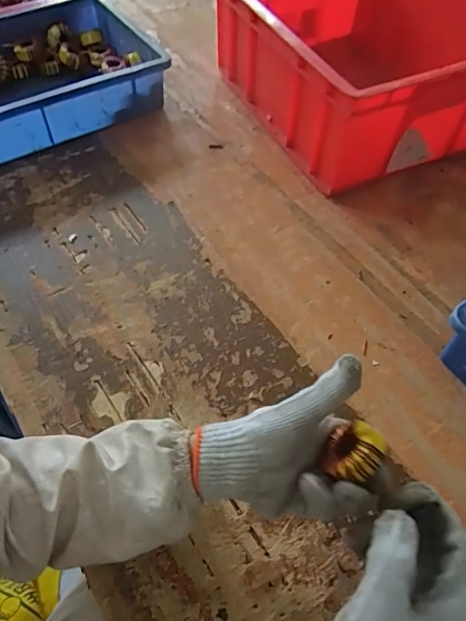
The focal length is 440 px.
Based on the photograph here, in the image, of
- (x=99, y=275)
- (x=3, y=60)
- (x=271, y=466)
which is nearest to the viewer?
(x=271, y=466)

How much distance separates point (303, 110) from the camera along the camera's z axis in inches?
26.26

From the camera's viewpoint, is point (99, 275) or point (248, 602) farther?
point (99, 275)

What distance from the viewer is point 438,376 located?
493mm

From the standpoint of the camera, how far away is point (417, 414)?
0.465 meters

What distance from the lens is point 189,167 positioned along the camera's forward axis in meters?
0.708

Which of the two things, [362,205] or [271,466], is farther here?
[362,205]

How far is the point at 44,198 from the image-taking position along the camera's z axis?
2.132 feet

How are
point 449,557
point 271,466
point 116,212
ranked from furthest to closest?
point 116,212
point 271,466
point 449,557

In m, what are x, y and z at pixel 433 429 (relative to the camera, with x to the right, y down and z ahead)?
(0.205, 0.125, 0.454)

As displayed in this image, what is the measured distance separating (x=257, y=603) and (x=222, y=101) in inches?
30.42

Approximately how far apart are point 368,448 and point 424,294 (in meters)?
0.318

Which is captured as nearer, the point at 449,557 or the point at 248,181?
the point at 449,557

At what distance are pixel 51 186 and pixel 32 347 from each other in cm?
28.2

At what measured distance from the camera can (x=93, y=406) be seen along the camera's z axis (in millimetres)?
451

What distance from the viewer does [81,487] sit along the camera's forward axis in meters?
0.320

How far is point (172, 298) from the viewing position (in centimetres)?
54.7

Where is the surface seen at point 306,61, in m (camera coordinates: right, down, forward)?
(0.092, -0.315, 0.627)

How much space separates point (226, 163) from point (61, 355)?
0.401m

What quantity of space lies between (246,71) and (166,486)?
28.29 inches

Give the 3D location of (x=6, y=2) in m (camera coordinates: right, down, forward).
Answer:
(-0.411, -0.547, 0.853)

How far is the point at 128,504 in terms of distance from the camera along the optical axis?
306 millimetres

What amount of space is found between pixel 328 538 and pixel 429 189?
0.533m
